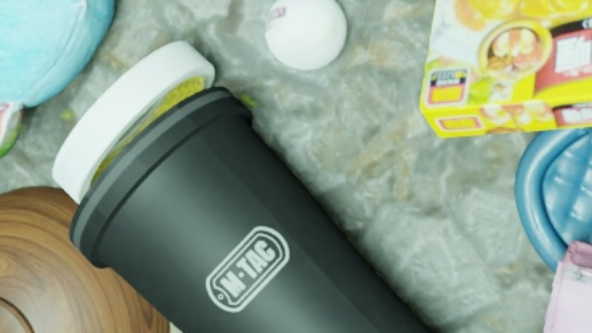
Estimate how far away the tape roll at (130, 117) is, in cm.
60.6
